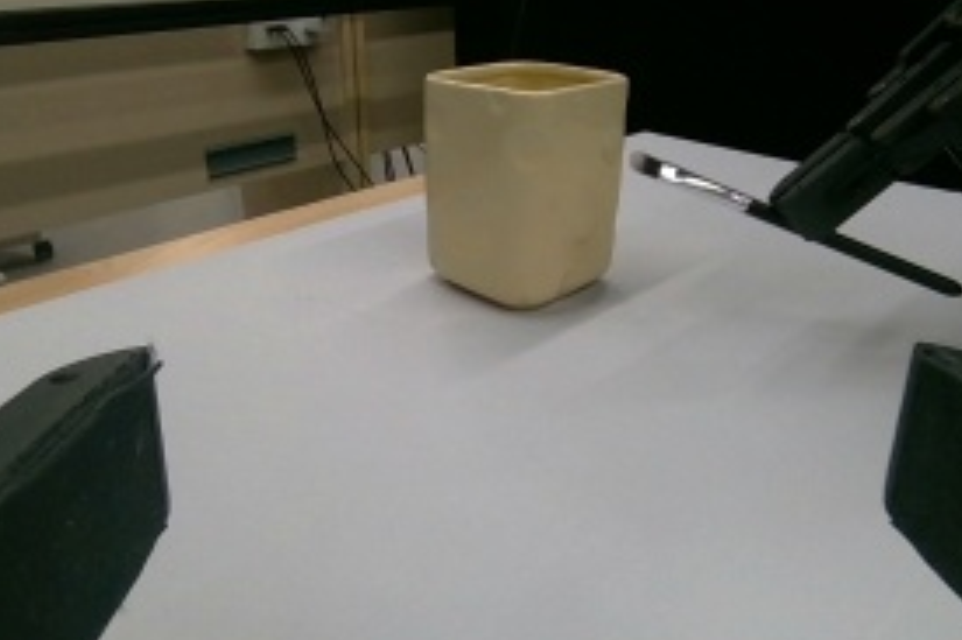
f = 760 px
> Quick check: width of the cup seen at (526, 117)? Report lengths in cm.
Roughly 9.6 cm.
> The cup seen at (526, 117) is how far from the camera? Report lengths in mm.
343 mm, roughly.
